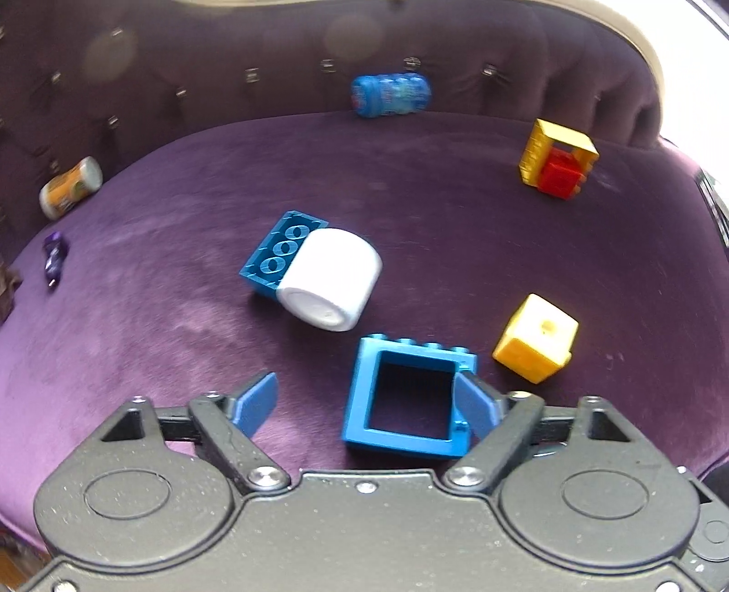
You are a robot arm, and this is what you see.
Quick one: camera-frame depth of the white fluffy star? White fluffy star not visible.
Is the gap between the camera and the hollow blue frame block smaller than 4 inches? No.
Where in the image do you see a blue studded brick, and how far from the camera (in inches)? (281, 253), 8.9 inches
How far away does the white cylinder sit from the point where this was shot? Approx. 7.2 inches.
